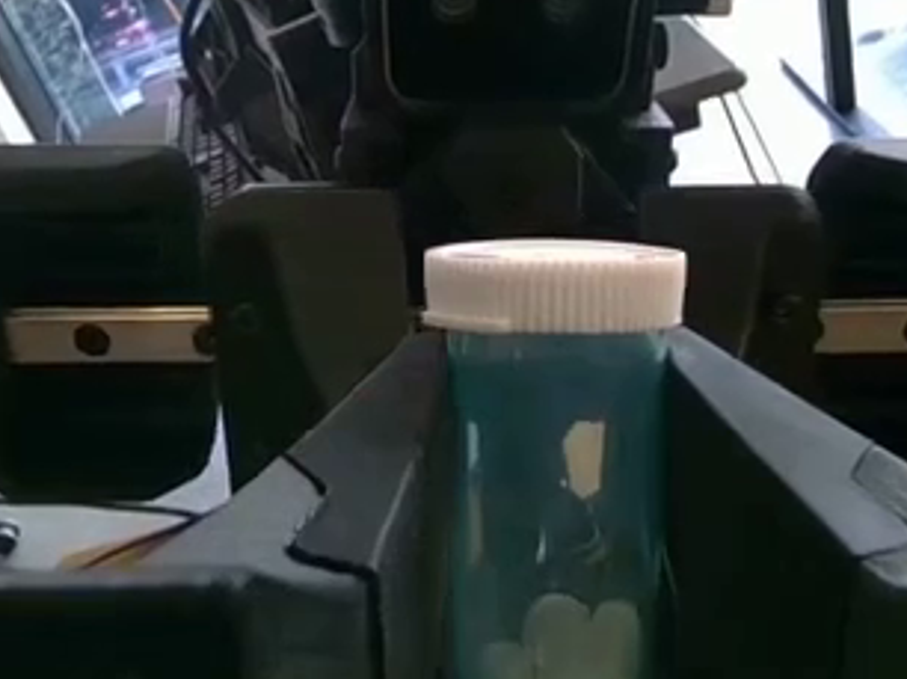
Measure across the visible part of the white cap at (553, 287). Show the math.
True size ≈ 2.6 cm
Edges: (428, 287), (683, 287)
Apparent size = 683 - 428 = 255 px
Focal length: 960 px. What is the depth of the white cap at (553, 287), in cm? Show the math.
Depth = focal length × true size / apparent size = 960 × 2.6 / 255 = 9.8 cm
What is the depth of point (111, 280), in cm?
16.4
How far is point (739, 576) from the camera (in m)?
0.077
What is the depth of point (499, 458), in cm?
9.3
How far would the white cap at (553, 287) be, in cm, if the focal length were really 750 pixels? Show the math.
Depth = focal length × true size / apparent size = 750 × 2.6 / 255 = 7.6 cm
